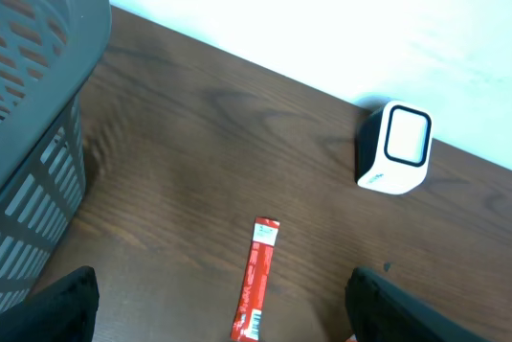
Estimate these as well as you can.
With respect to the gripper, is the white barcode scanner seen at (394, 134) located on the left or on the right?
Right

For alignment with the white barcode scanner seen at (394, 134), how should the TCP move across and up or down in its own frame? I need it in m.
Right: 0.253 m / down: 0.077 m

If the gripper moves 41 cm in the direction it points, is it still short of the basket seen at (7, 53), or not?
No

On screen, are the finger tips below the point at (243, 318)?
No

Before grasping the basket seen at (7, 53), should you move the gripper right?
No

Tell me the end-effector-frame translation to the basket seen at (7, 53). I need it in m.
Left: 0.173 m / up: 0.050 m / forward: 0.193 m

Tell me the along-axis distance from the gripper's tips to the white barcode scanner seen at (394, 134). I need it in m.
0.362 m

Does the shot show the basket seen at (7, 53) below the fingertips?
No

